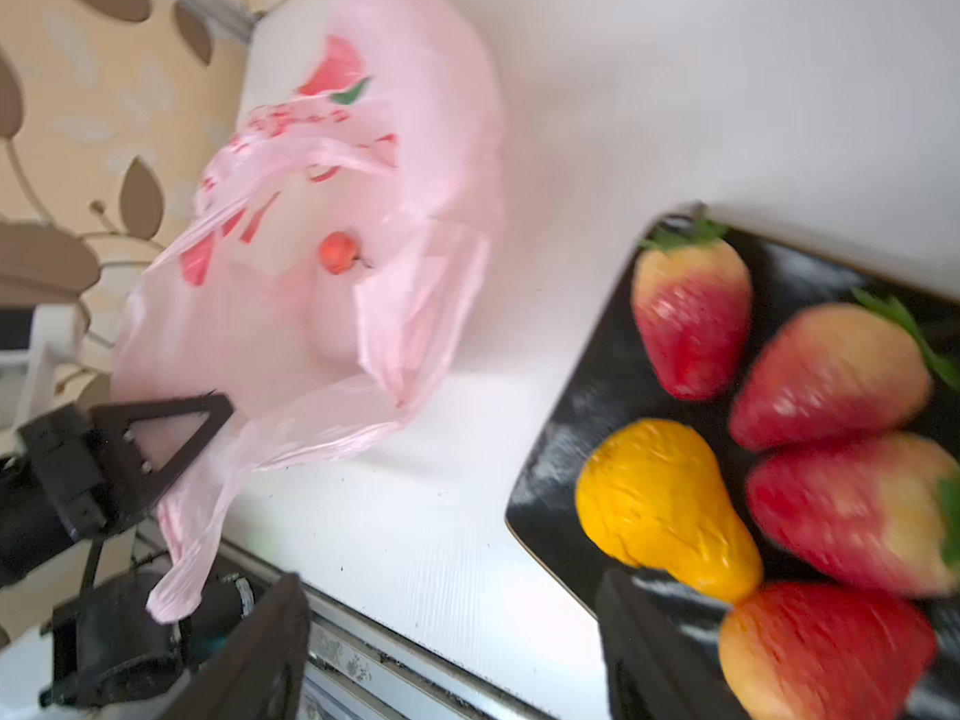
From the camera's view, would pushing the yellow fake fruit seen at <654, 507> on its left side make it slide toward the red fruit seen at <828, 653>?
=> Yes.
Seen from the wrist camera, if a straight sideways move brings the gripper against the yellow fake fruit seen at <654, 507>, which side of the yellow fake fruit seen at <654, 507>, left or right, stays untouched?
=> Right.
